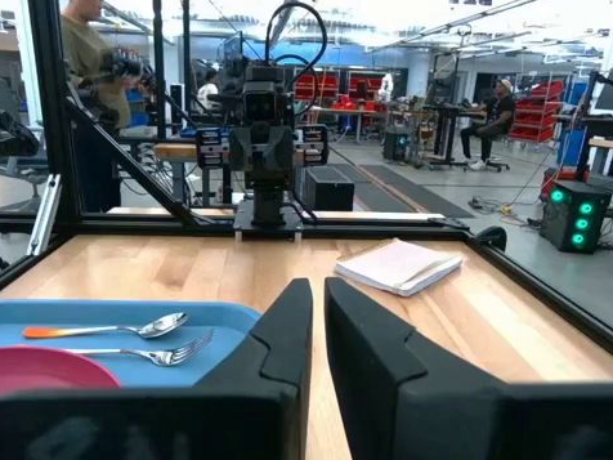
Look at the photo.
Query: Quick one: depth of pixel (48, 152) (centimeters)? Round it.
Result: about 68 cm
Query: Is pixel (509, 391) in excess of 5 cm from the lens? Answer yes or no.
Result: no
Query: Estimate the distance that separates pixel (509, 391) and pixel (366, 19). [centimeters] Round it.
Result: about 556 cm
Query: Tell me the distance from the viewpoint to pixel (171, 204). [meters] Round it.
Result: about 0.77 m
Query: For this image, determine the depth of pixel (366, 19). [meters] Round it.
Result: about 4.96 m
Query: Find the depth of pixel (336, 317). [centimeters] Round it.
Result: about 9 cm
